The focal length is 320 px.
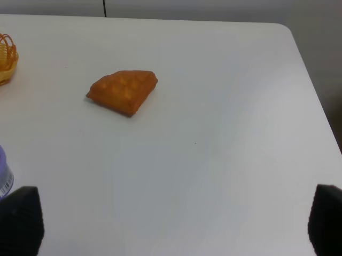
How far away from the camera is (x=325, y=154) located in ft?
1.57

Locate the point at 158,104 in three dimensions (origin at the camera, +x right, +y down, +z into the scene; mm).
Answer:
(-21, -39, 523)

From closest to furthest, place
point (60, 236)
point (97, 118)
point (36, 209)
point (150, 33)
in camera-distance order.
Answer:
point (36, 209) < point (60, 236) < point (97, 118) < point (150, 33)

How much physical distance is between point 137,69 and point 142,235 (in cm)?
29.9

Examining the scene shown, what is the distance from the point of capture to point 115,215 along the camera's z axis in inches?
15.59

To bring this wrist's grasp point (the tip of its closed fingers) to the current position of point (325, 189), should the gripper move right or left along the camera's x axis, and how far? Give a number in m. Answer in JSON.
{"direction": "right", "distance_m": 0.050}

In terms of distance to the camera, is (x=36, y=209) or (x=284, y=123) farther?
(x=284, y=123)

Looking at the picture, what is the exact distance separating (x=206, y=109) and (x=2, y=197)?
0.31 metres

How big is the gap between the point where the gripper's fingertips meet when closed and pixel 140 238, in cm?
28.0

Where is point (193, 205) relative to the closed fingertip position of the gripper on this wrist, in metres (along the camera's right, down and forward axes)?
(0.025, 0.068, 0.290)

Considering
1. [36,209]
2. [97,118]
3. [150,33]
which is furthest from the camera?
[150,33]

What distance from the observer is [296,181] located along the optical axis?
44.4 centimetres

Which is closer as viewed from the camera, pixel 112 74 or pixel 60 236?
pixel 60 236

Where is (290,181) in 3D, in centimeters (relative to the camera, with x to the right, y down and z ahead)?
(15.9, 7.1, 44.3)

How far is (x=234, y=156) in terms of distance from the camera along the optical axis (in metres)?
0.46

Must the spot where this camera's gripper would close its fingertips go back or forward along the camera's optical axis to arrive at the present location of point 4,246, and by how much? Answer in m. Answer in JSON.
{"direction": "back", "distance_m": 0.026}

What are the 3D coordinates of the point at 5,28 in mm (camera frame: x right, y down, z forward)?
(-319, -193, 630)

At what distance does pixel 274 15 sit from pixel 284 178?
40.8 cm

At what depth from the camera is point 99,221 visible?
1.280 feet

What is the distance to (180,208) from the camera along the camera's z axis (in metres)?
0.41

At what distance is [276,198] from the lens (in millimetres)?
424

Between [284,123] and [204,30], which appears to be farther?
[204,30]

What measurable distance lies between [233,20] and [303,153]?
0.36m

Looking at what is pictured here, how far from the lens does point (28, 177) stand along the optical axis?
42.4cm

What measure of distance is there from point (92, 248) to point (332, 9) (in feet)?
2.19

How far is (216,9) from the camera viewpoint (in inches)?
26.97

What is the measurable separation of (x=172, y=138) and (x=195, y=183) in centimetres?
8.2
